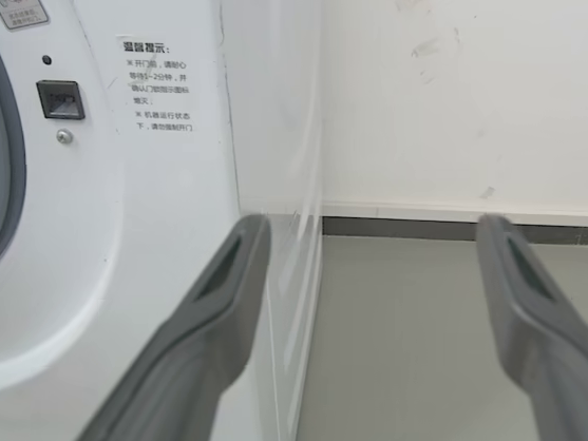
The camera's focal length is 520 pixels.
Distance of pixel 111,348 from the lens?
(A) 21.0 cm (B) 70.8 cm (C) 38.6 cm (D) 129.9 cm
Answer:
(C) 38.6 cm
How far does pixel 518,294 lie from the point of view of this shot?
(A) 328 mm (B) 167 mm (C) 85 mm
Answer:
(C) 85 mm
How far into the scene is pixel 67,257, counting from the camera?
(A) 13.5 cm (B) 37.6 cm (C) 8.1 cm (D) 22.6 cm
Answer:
(B) 37.6 cm
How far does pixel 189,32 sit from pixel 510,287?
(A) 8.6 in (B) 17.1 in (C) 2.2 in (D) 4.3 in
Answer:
(A) 8.6 in
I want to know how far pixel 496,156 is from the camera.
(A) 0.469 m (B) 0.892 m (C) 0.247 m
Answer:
(B) 0.892 m
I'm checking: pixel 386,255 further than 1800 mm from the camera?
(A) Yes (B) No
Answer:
(B) No
